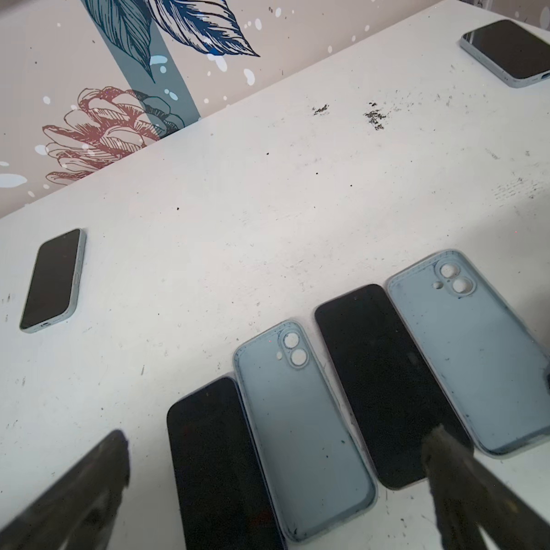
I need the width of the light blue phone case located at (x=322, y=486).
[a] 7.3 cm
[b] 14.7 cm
a
